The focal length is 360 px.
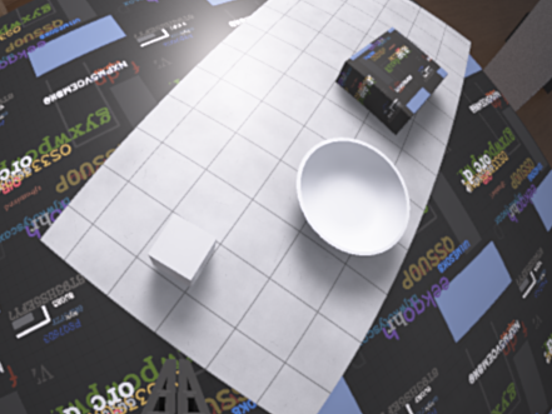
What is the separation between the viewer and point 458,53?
476mm

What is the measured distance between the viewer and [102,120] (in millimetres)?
311

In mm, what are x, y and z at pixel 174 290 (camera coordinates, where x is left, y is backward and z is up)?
(79, -267, -66)

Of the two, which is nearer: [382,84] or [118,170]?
[118,170]

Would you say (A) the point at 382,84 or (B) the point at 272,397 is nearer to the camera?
(B) the point at 272,397

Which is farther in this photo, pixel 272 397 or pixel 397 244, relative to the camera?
pixel 397 244

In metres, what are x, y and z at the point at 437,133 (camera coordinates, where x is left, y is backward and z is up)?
(-0.194, -0.394, 0.088)

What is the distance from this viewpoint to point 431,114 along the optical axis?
1.323 ft

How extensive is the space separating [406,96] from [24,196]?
0.39 meters

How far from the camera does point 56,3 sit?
36.8 centimetres

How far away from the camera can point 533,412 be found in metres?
0.30

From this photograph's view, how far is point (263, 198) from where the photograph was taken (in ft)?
1.03

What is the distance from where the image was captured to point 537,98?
6.090 feet

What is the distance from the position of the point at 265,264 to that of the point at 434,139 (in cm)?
25.2

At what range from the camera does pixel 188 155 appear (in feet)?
1.03

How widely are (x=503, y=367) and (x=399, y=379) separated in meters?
0.14

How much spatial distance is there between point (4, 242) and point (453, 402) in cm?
44.8
